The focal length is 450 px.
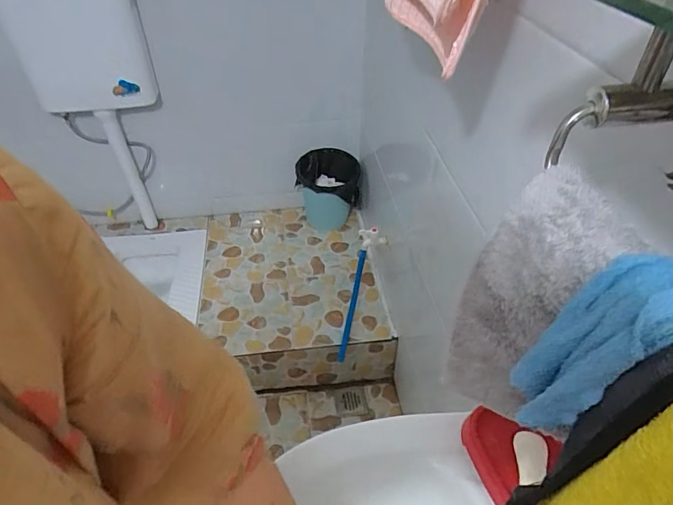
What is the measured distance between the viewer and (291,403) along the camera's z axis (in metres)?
1.52

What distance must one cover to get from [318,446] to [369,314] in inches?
38.41

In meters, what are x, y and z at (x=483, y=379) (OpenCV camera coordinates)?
(0.110, 0.095, 0.344)

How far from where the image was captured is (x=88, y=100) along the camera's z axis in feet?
4.85

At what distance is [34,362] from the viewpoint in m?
0.20

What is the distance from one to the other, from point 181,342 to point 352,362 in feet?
3.94

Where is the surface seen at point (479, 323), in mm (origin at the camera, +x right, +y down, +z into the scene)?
(99, 49, 318)

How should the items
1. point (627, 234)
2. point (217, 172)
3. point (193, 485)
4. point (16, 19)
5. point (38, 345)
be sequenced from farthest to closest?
1. point (217, 172)
2. point (16, 19)
3. point (193, 485)
4. point (627, 234)
5. point (38, 345)

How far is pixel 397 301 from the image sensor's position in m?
1.67

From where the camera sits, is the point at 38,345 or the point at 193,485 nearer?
the point at 38,345

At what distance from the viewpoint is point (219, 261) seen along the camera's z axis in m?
1.71

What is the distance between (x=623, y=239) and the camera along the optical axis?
0.23 meters

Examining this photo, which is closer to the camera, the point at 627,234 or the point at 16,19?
the point at 627,234

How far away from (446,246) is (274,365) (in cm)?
70.2

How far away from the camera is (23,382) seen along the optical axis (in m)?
0.20

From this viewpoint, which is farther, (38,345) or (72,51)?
(72,51)

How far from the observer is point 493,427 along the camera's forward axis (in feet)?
1.66

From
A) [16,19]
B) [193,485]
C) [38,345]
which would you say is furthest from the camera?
[16,19]

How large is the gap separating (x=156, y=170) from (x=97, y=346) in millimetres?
1723

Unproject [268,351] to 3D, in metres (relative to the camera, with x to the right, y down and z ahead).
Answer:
(-0.212, 0.305, 1.395)

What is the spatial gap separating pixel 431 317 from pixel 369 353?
293 millimetres

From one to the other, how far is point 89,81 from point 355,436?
1431mm

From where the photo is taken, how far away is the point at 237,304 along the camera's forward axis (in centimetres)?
155.5
